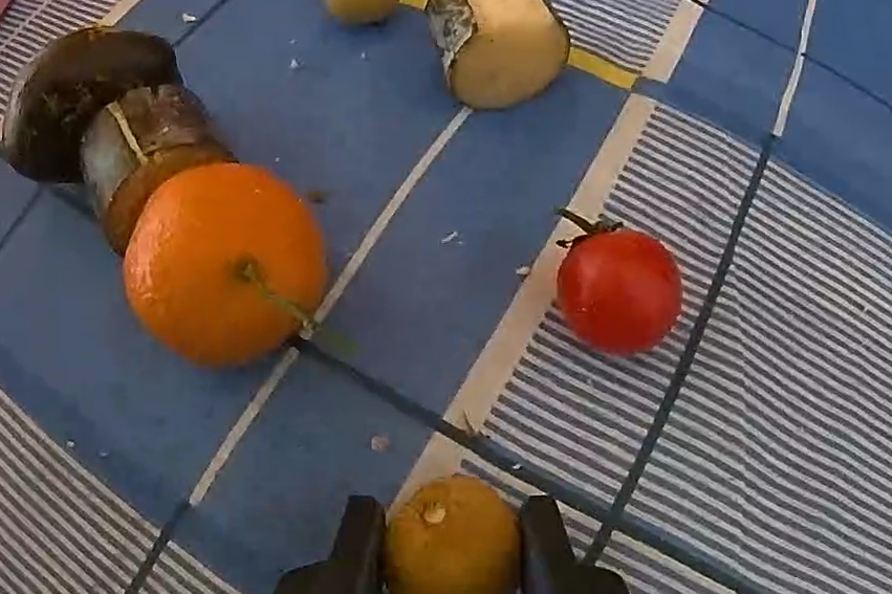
After rotating the frame by 180°, which direction from the tomato at <618, 288>, right or left, would you look to find the small yellowish fruit at <454, 566>? Right.
Dragging the mouse pointer from the tomato at <618, 288> to the small yellowish fruit at <454, 566> in this image, which way would it move, left or right? Left.
If the items were listed from top to bottom as they appear in the image, would the tomato at <618, 288> come after the small yellowish fruit at <454, 566>? No.
